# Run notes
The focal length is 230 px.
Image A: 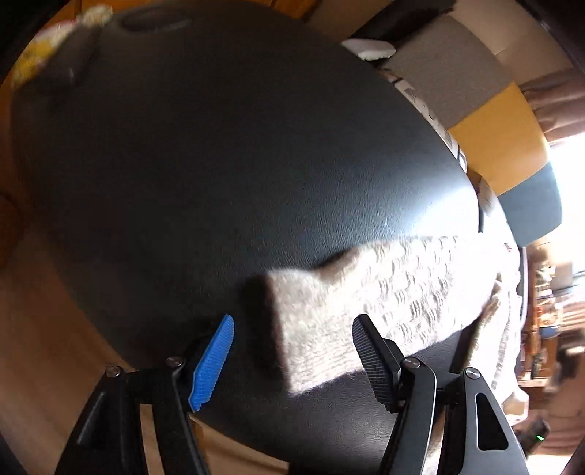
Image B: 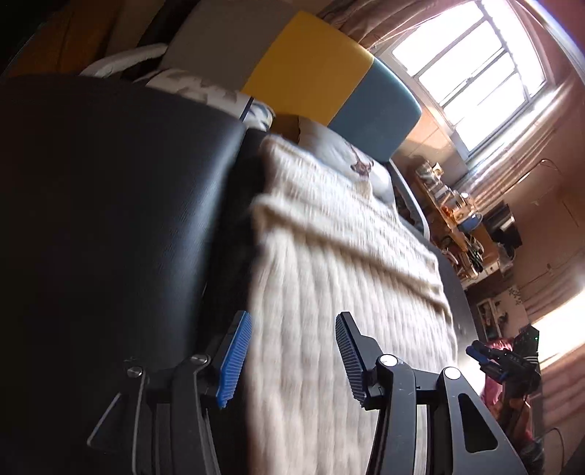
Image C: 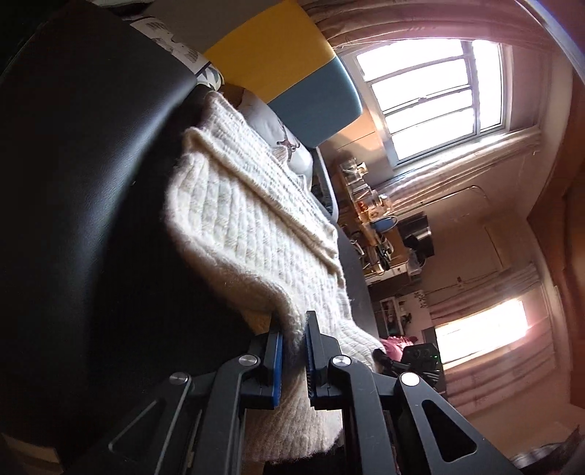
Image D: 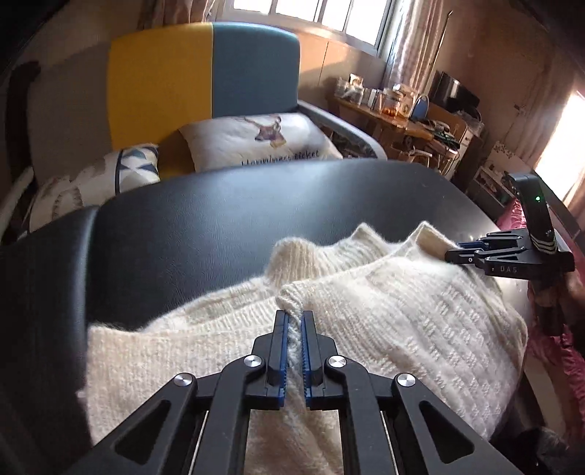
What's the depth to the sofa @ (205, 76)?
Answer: About 54.8 centimeters
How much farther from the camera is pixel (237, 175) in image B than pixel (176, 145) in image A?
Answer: 13.9 centimeters
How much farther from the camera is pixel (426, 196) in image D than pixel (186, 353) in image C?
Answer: 27.9 centimeters
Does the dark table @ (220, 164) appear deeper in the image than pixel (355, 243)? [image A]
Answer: No
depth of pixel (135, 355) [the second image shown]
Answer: About 11.1 centimeters
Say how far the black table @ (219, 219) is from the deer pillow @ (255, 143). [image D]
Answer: About 45.5 centimeters
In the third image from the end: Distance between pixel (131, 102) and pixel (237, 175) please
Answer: About 23.0 centimeters
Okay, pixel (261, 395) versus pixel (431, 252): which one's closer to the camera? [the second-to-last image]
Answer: Pixel (261, 395)
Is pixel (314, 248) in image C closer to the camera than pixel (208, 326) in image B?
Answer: No
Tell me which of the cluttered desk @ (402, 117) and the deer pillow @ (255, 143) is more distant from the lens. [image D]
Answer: The cluttered desk
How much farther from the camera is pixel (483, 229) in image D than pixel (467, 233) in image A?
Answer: 15.6 centimeters
